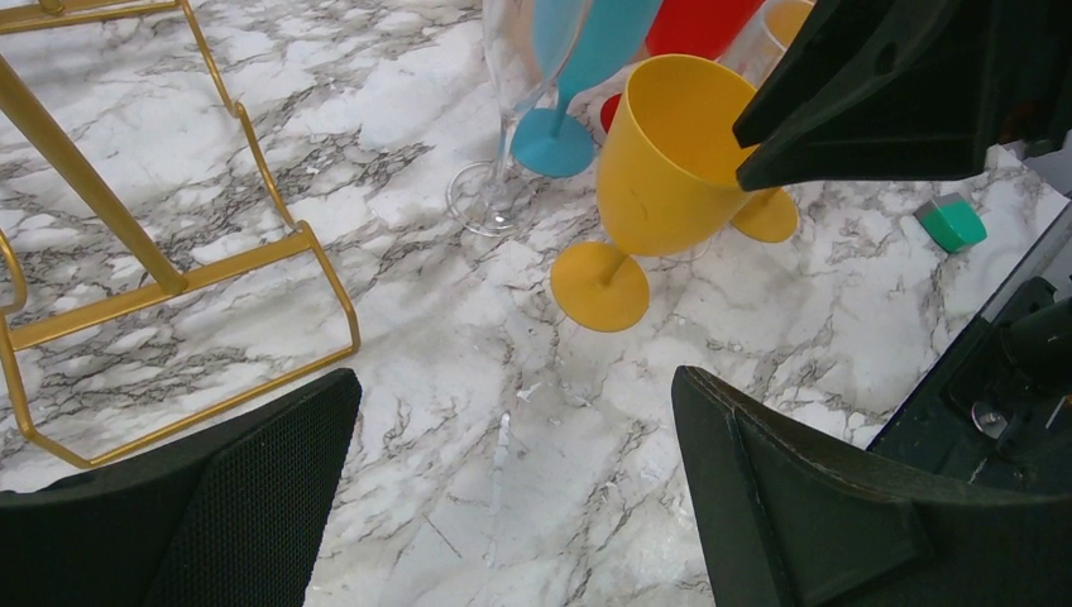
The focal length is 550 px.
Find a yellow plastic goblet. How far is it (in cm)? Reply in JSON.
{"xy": [671, 195], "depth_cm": 25.2}
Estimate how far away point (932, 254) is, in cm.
49.7
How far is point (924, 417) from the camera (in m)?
0.41
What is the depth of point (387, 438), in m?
0.32
